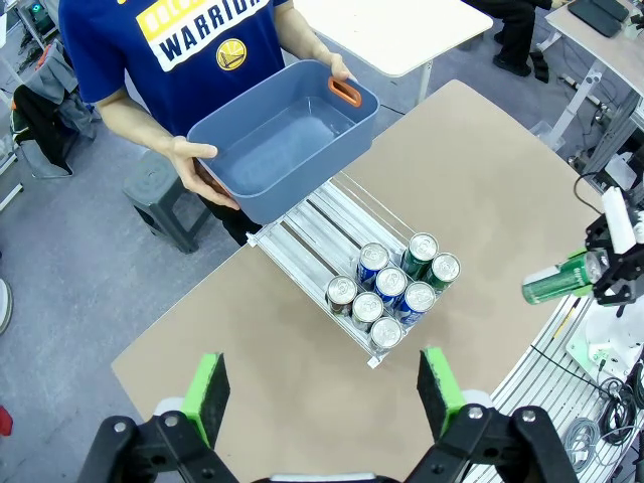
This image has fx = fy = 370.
(1) Compared to point x=411, y=378, how much farther from the lens is point x=553, y=209 in centimetres? Round it. Say it as you would aloud.
Solution: Twelve centimetres.
(2) Can you tell if point x=235, y=398 is more than 120 centimetres away from the camera?
Solution: No.
(3) 200 centimetres: is point x=572, y=196 farther than that from the camera?
Solution: No.
(4) what depth is point x=47, y=78 at
Measure in centimetres. Round it. Say it as you would aloud.
Solution: One hundred forty-seven centimetres.
(5) how far away is point x=560, y=65 from the camera in this shot
Measure in centimetres. Round it. Say it as you would aloud.
Solution: Two hundred twenty-two centimetres.
(6) From the camera, how far is point x=56, y=405 in centimetres? Round it. Say it as you would aloud.
Solution: One hundred forty-three centimetres.
(7) How distant is point x=553, y=209 from point x=560, y=65 in centimetres? Round it. Say it as you would aloud.
Solution: Two hundred thirty-nine centimetres.
